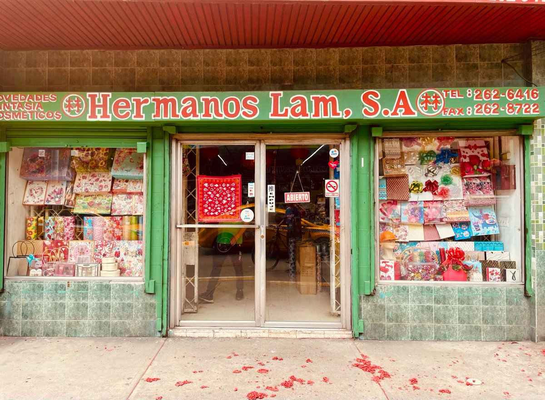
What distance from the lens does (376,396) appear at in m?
3.29

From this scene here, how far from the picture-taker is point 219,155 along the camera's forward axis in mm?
4910

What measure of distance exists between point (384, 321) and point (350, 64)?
351 centimetres

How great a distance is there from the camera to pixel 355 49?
15.9 feet

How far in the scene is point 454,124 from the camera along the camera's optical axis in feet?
15.3

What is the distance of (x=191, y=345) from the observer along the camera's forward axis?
174 inches

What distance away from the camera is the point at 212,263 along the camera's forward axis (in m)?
5.05

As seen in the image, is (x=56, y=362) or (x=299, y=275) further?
(x=299, y=275)

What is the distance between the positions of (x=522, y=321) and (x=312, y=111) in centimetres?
386

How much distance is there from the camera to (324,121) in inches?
175

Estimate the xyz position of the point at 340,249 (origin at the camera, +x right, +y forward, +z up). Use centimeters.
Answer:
(95, 489, -70)

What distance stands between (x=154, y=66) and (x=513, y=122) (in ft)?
16.2

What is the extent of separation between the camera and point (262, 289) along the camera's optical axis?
15.9 feet

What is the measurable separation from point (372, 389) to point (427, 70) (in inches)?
161

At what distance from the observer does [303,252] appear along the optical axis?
5.12 m

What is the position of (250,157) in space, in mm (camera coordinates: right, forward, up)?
(-307, 4871, 599)

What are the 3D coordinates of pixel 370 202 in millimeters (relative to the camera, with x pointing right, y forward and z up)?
(1314, 4688, -34)

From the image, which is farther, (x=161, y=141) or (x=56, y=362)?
(x=161, y=141)

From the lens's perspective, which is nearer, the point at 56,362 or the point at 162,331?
the point at 56,362

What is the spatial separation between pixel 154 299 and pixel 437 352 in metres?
3.66

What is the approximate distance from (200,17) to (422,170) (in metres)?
3.53
